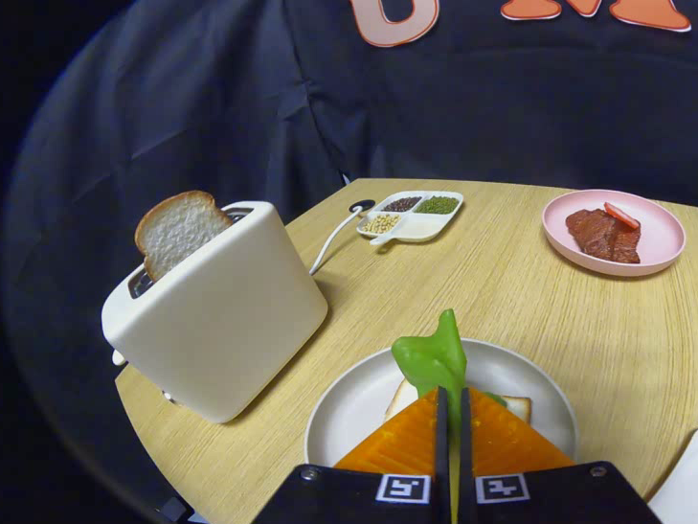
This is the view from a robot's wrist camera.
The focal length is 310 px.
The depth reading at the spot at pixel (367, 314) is 14.5 inches.
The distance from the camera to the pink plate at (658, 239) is 10.0 inches.
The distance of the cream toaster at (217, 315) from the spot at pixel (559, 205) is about 18.2 inches.
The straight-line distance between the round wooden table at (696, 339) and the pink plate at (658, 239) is 7.2 inches.
